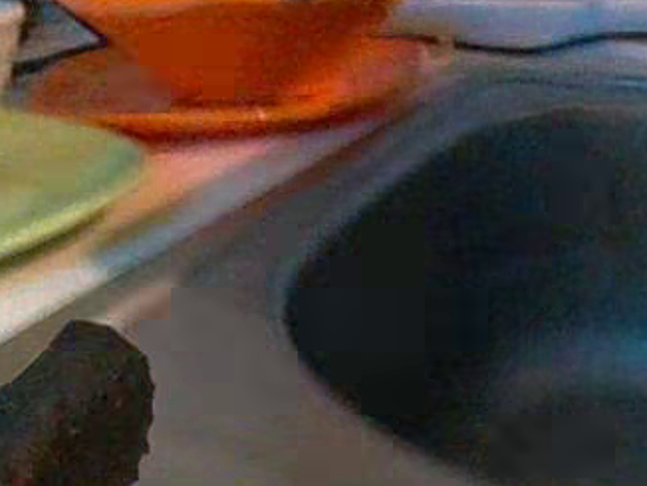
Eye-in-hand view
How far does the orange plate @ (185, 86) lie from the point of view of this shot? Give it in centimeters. It's roughly 44.0 cm from the lens.
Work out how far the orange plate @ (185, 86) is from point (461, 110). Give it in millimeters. Best guess: 149 mm.
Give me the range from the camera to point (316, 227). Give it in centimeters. I'd say 29.1 cm.
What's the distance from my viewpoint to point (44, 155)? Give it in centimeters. Approximately 34.5 cm.
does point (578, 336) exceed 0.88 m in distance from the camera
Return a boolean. False
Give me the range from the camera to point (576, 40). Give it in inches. Depth: 21.2 in.
